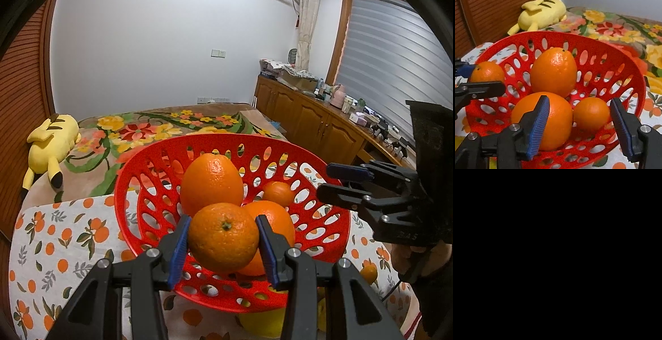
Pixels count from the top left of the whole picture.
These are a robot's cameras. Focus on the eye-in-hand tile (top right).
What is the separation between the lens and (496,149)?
74mm

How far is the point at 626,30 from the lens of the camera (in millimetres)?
942

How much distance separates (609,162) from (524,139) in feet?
0.533

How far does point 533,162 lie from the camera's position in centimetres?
14.3

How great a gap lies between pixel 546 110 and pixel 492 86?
76 mm

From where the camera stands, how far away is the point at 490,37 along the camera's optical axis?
0.871 m

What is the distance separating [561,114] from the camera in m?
0.176

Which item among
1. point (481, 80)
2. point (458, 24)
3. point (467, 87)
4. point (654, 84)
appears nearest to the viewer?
point (467, 87)

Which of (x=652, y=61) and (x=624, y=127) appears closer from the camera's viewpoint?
(x=624, y=127)

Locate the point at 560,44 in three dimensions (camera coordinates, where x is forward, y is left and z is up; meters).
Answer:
(0.279, -0.002, 0.077)

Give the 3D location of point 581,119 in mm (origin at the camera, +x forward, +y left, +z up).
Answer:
(177, -27, -44)

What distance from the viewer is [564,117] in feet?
0.580

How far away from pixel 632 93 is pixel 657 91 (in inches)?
20.37

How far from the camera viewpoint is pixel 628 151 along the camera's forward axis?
68 mm

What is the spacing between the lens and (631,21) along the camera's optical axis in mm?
1017

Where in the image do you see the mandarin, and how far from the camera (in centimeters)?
(591, 113), 17.1 centimeters

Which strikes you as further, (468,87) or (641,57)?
(641,57)

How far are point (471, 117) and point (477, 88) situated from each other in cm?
5.2
